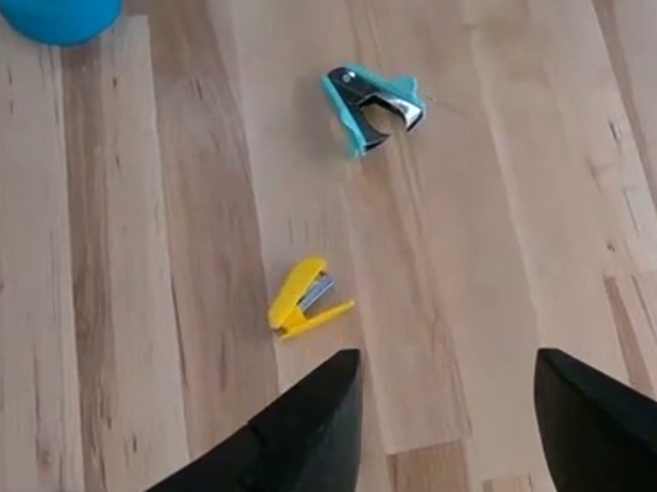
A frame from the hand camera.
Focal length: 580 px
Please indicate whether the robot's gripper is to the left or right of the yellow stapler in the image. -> right
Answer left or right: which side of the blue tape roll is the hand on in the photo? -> right
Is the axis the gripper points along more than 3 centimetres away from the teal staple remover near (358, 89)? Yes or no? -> yes
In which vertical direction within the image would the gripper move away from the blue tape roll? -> down
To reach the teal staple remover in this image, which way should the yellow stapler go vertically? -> up
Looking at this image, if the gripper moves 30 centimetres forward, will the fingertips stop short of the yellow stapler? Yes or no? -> no
